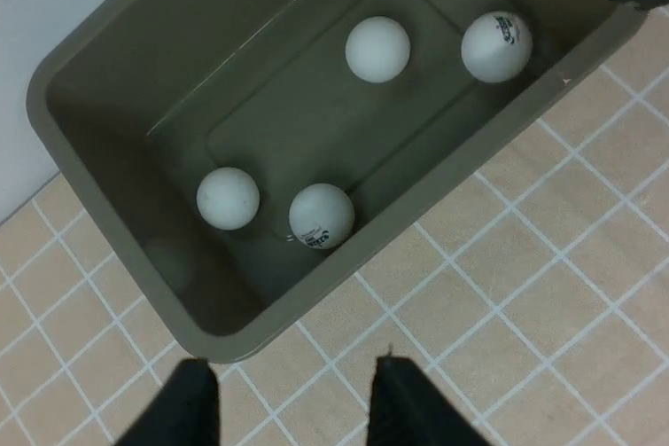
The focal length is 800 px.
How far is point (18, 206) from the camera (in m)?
0.59
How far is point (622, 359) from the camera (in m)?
0.44
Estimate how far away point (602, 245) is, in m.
0.46
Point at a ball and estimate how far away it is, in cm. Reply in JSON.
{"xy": [376, 50], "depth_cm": 49.0}
